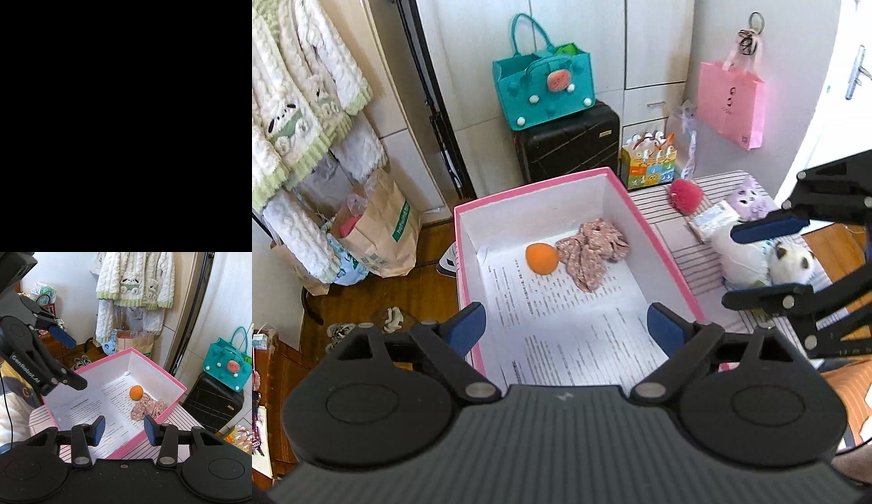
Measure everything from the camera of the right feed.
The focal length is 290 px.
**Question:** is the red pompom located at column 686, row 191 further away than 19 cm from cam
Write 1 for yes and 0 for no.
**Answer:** 1

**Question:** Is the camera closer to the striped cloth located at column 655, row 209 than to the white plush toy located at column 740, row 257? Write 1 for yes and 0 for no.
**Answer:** 0

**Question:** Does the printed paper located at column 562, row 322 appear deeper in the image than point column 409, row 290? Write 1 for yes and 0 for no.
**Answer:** 0

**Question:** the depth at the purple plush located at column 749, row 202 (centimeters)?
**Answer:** It's about 41.8 cm away.

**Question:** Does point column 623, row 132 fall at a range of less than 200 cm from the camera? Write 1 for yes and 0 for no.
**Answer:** 1

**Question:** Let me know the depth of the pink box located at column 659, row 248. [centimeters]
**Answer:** That's 29.2 cm.

